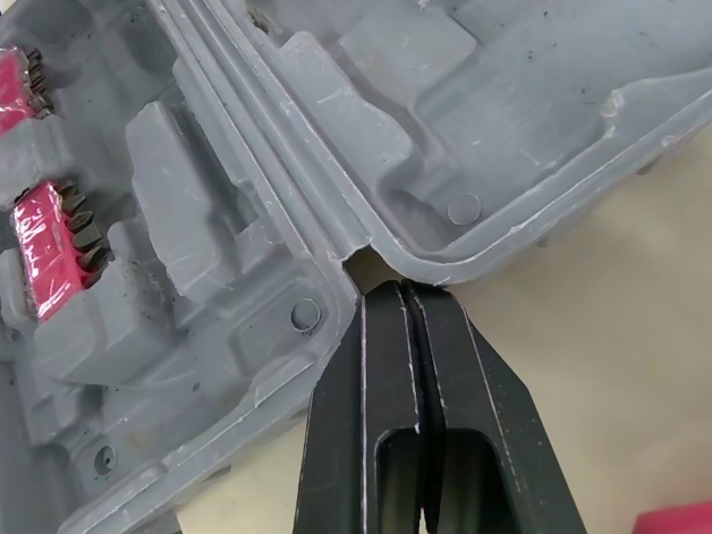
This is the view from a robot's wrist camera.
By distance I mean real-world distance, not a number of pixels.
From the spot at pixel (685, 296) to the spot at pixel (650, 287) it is 0.006 m.
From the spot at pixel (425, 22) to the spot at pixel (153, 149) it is 0.082 m.
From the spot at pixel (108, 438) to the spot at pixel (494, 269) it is 0.109 m.
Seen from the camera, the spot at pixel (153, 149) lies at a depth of 0.127 m.
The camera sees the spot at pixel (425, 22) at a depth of 0.112 m.
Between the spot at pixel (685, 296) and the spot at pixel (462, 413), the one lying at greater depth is the spot at pixel (685, 296).
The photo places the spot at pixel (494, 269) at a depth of 0.081 m.
